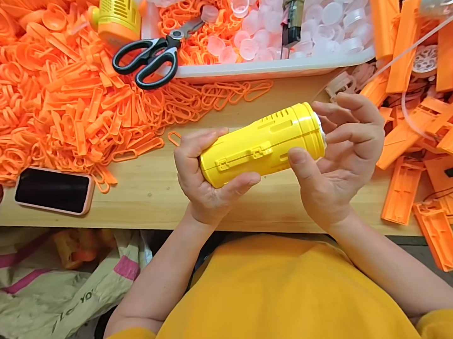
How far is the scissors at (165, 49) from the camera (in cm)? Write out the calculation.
Edges: (112, 58), (204, 23)
Actual span across the view ≈ 15.8 cm
Span in pixels = √((204 − 112)² + (58 − 23)²) = 98 px
Focal length ≈ 200 px
Depth = focal length × actual span ÷ span in pixels = 200 × 15.8 ÷ 98 = 32.2 cm
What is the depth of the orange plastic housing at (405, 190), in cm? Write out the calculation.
Edges: (412, 159), (393, 222)
Actual span across the view ≈ 10.8 cm
Span in pixels = √((412 − 393)² + (222 − 159)²) = 66 px
Depth = focal length × actual span ÷ span in pixels = 200 × 10.8 ÷ 66 = 32.7 cm
